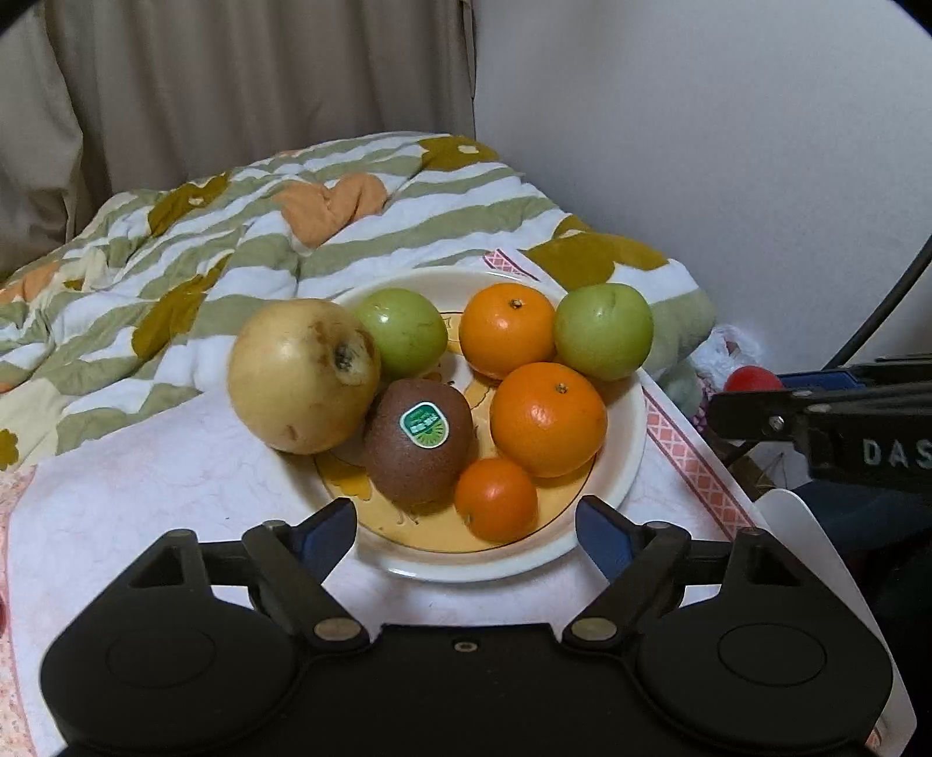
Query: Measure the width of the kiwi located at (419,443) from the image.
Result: 4.8 cm.
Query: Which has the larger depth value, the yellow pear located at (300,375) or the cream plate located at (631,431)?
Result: The cream plate.
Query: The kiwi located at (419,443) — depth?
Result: 18.5 cm.
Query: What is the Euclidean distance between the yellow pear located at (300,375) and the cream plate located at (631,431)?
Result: 15.6 cm.
